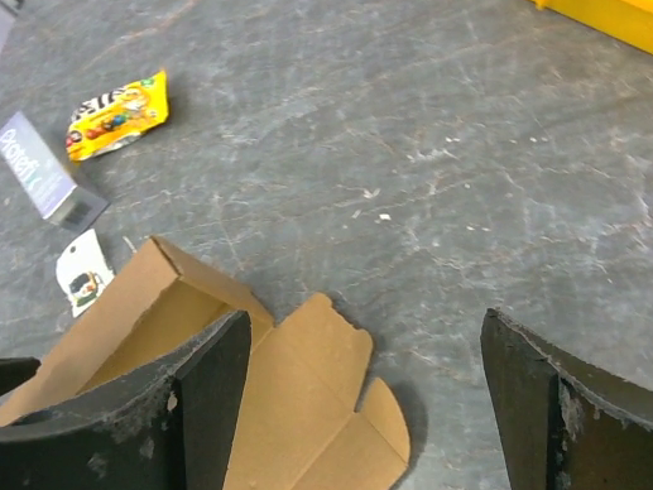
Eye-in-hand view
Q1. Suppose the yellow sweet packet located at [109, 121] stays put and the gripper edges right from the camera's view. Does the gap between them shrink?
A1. No.

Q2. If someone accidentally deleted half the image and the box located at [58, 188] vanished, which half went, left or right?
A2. Left.

